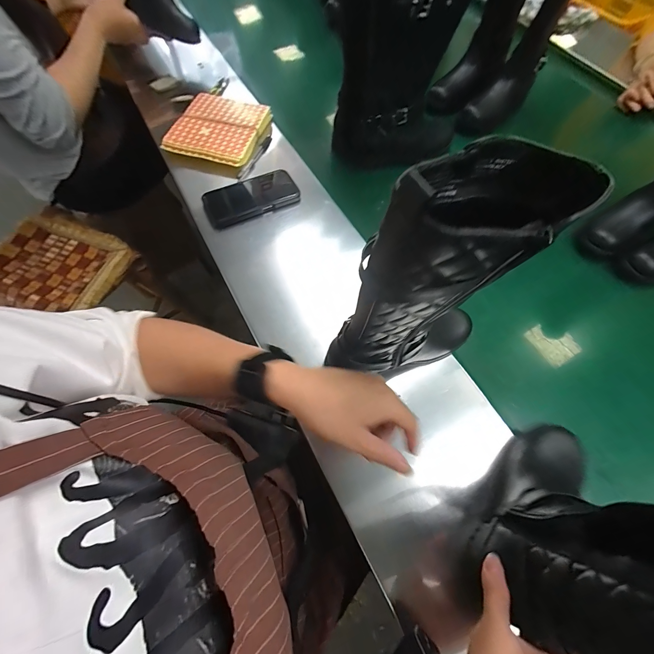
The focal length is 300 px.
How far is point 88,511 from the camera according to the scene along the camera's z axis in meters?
0.17

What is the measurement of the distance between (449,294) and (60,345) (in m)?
0.29

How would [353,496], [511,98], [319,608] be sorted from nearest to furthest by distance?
[319,608], [511,98], [353,496]

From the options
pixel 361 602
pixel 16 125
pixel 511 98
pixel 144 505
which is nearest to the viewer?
pixel 144 505

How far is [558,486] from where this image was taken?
0.29 metres

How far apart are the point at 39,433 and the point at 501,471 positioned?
1.452 ft

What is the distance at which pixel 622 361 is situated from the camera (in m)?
0.70

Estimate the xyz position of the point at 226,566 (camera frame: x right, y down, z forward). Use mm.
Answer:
(-62, 147, 183)

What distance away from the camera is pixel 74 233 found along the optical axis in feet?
2.65

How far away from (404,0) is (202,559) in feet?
2.19

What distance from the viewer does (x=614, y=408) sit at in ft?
2.28

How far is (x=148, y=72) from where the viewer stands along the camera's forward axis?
2.432ft

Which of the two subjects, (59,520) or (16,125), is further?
(16,125)

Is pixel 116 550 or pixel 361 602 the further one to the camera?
pixel 361 602

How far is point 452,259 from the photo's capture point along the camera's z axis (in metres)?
0.16

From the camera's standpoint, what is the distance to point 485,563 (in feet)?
0.94

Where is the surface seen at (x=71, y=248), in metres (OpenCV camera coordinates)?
(-0.689, -0.212, 0.808)

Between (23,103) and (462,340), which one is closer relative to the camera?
(462,340)

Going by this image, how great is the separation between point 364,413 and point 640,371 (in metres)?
0.81

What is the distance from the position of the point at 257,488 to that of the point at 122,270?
2.220 feet

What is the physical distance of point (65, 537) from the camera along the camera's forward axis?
155 mm

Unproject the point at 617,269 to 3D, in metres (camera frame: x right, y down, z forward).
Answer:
(0.530, -0.105, 0.545)

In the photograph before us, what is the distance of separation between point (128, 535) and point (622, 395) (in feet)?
3.12
